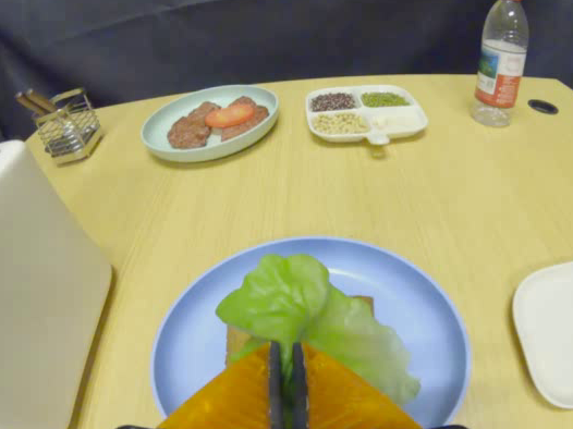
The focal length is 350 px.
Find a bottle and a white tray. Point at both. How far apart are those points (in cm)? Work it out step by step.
Bottle: at (507, 26), depth ≈ 34.8 cm
White tray: at (376, 113), depth ≈ 47.4 cm
Gap across the image ≈ 20.3 cm
Depth gap = 47.4 - 34.8 = 12.6 cm
Total distance = √(gap across the image² + depth gap²) = √(20.3² + 12.6²) = 23.9 cm
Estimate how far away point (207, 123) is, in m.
0.480
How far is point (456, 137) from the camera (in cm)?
44.1
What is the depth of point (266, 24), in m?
0.660
